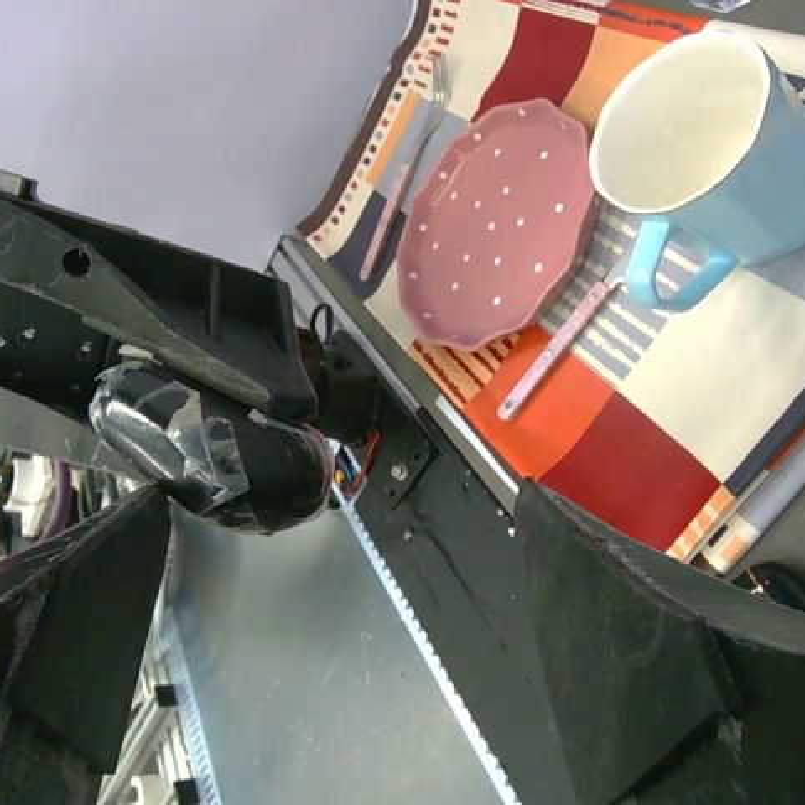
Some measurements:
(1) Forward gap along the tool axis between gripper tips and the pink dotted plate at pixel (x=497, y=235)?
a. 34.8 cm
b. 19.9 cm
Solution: a. 34.8 cm
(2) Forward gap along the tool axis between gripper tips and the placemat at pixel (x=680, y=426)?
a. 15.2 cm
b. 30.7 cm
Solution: a. 15.2 cm
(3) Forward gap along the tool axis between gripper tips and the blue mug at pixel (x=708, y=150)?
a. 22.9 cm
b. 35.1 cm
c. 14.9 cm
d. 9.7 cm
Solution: a. 22.9 cm
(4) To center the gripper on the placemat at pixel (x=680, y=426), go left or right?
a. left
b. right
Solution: b. right
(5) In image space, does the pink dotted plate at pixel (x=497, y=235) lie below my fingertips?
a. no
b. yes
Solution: a. no
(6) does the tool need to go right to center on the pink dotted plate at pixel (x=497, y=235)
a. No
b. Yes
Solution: b. Yes
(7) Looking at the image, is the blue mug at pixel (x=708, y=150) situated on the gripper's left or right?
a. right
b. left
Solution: a. right
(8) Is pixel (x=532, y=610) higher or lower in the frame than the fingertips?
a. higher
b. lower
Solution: b. lower
